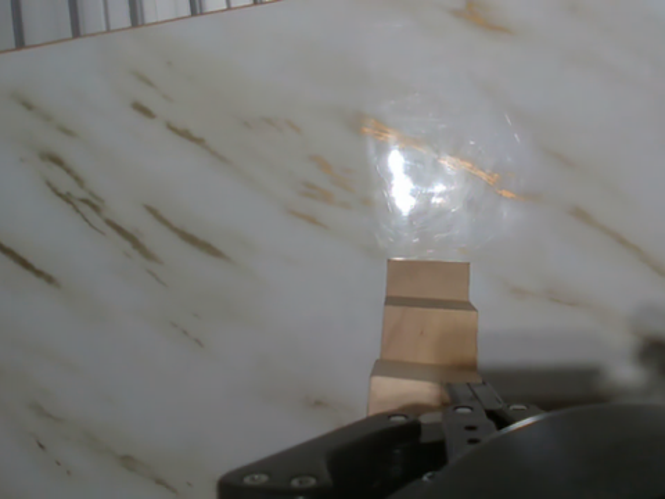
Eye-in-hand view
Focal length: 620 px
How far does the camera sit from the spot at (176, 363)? About 44cm.
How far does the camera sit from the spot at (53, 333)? About 45cm.
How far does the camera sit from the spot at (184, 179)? About 44cm.
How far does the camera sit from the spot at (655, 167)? About 39cm.
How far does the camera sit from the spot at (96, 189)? About 45cm.
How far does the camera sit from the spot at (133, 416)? About 44cm.
